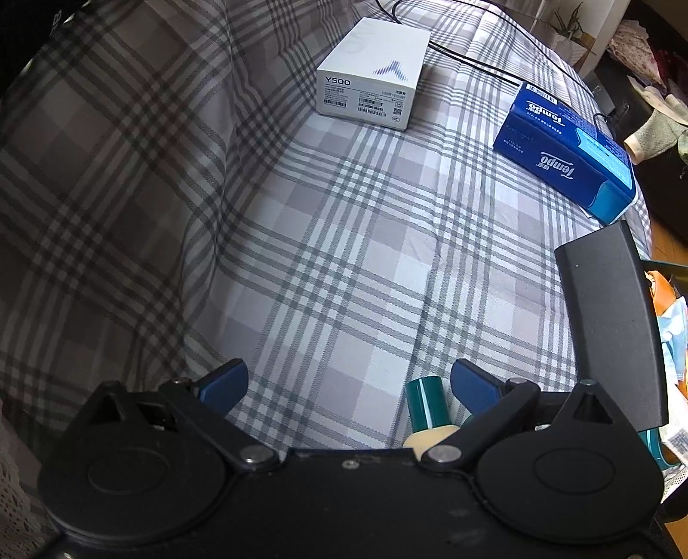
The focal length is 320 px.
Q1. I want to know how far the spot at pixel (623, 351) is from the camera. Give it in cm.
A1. 16.5 cm

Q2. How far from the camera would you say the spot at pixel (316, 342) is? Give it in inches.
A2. 7.8 in

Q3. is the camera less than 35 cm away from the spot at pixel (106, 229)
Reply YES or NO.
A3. YES

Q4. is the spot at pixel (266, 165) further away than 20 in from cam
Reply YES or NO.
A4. NO

